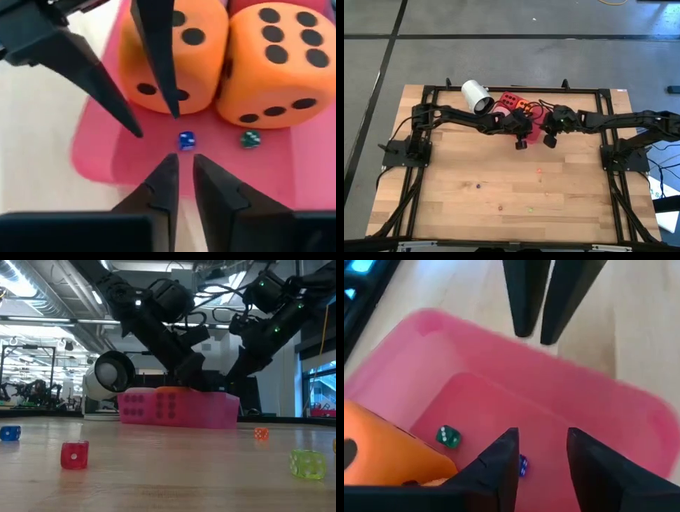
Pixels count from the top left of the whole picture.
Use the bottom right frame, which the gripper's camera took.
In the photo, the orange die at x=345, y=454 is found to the left of the gripper.
